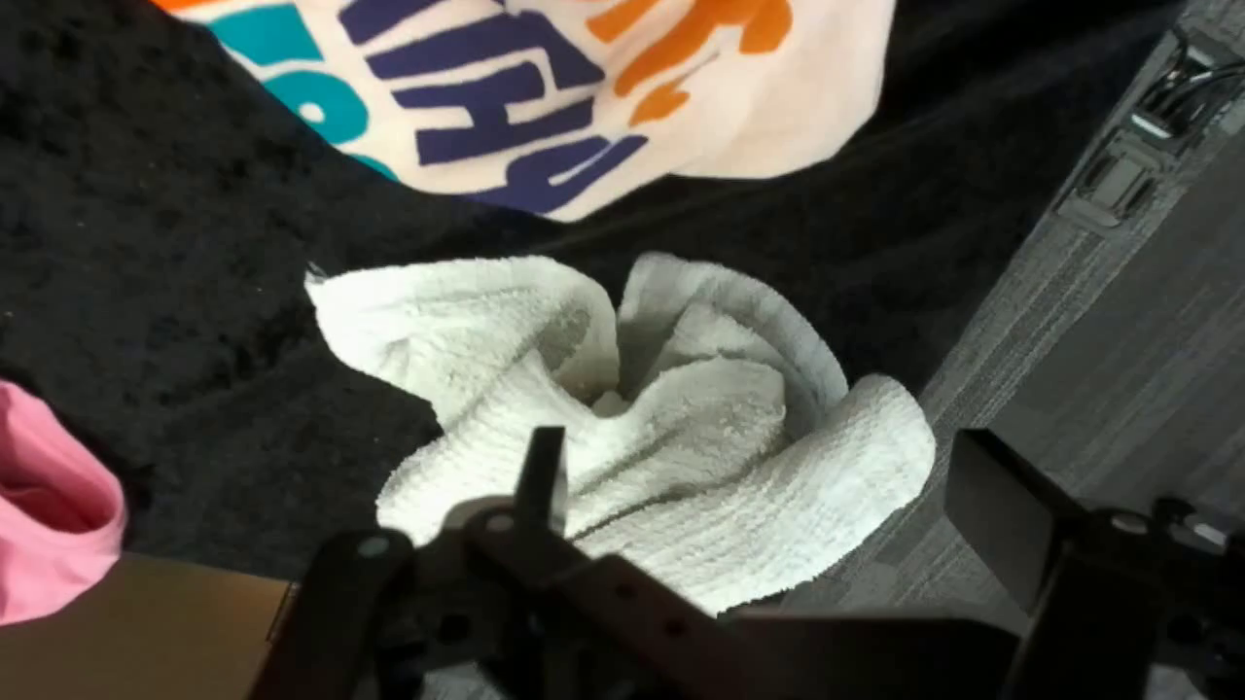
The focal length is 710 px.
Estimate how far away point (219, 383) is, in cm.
24.9
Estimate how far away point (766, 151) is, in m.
0.189
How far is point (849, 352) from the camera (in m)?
0.260
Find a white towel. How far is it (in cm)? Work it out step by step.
Pixel: (662, 437)
Edges: (332, 350), (922, 487)
Size in the image = √((922 - 332)² + (487 - 350)²) = 606 px
Physical size ≈ 18.6 cm
Distance from the camera = focal length · physical size / size in the image = 710 · 18.6 / 606 = 21.8 cm
